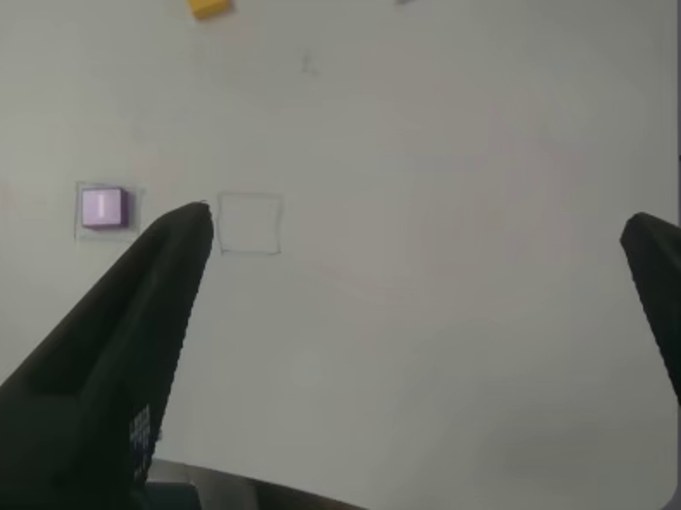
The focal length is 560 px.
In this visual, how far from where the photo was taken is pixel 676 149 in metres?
0.469

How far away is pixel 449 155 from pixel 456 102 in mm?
47

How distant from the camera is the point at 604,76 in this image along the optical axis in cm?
47.0

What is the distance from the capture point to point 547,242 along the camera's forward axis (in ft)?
1.505

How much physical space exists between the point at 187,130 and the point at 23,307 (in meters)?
0.186

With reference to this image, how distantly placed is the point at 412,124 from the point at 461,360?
0.198 m

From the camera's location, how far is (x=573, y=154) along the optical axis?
1.525 ft

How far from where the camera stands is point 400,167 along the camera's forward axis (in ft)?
1.511

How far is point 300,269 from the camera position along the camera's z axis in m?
0.452

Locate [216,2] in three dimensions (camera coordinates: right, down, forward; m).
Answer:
(-0.098, -0.201, 0.450)

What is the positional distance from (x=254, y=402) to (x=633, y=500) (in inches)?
12.55

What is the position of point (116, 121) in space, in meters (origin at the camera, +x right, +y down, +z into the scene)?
(-0.178, -0.107, 0.456)

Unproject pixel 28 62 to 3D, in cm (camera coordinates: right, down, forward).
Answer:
(-24.8, -15.3, 45.7)

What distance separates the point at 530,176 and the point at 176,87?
30.0 cm

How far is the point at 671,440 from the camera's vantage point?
448 mm

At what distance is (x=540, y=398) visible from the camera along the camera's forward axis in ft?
1.471

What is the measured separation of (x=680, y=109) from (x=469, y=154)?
0.210 metres

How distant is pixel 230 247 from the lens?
45.2 cm
